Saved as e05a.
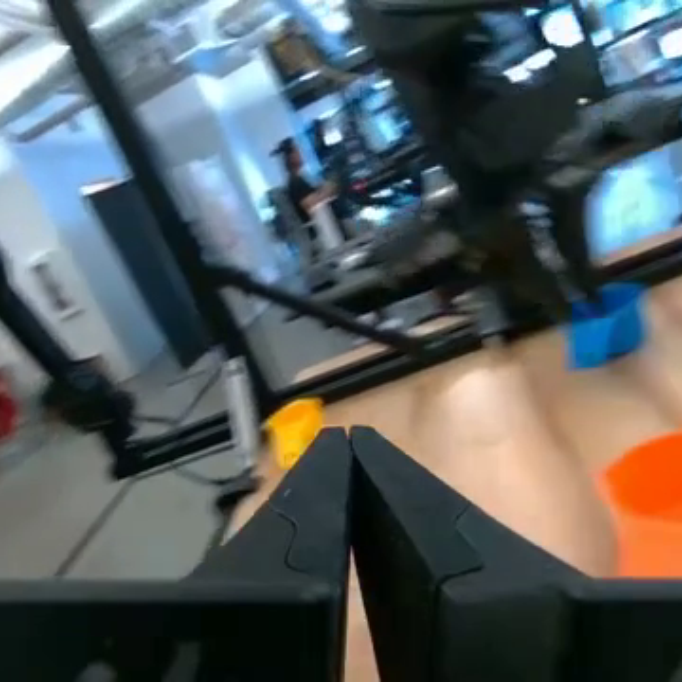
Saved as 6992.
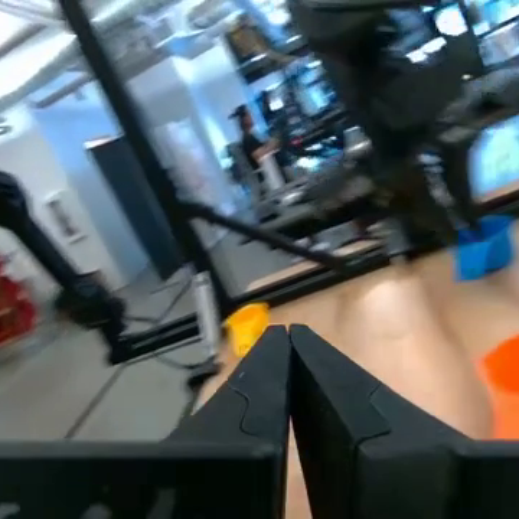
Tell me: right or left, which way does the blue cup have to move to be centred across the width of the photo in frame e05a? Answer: left
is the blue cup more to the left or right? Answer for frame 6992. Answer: right
